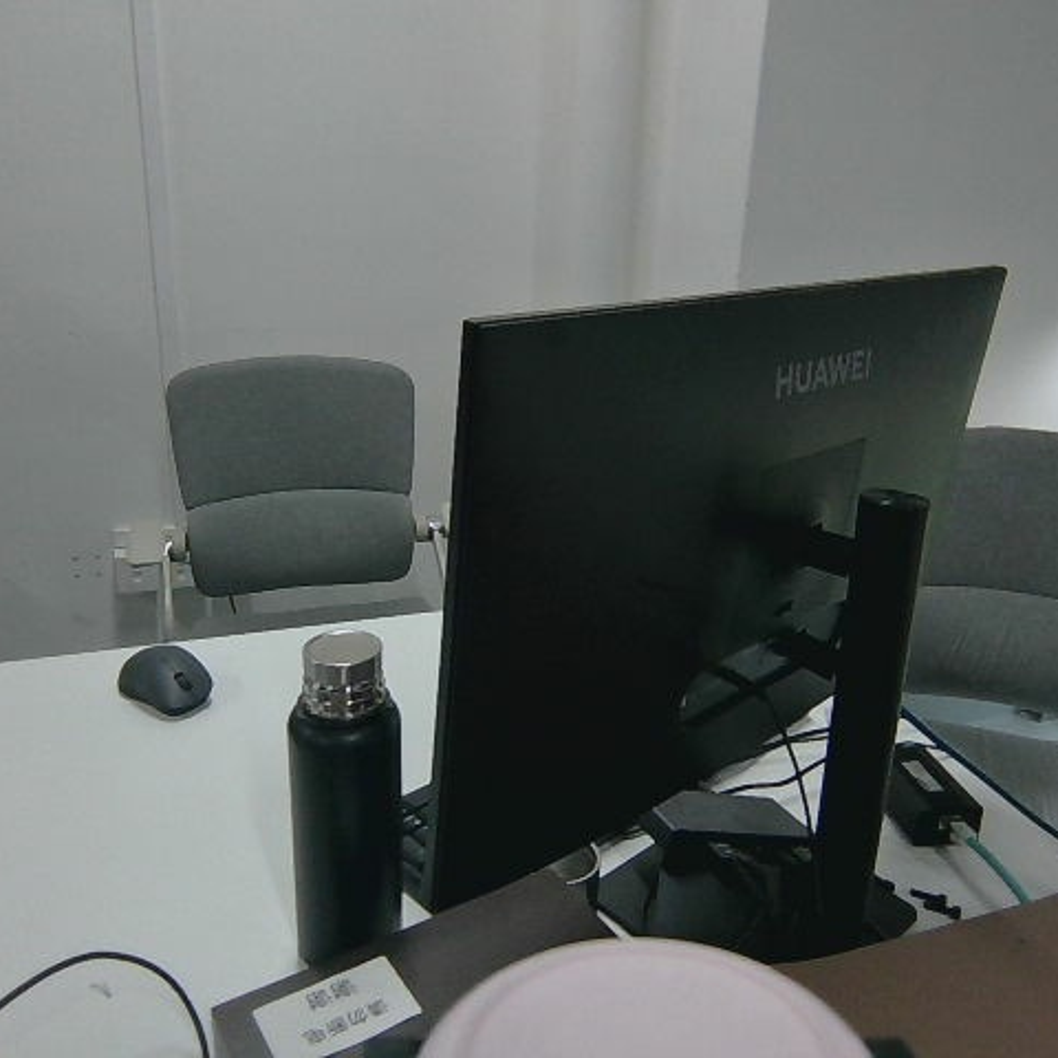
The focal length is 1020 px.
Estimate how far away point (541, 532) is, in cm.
47.9
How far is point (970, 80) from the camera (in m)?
1.813
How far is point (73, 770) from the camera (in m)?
0.866
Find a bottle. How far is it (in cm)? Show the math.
Pixel: (347, 728)
Opposite edges: (292, 796), (397, 796)
Span in the image = 397 - 292 = 105 px
True span ~ 6.5 cm
Depth = focal length * true span / span in the image = 1020 * 6.5 / 105 = 63.1 cm
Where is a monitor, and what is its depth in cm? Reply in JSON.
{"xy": [660, 452], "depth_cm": 51.8}
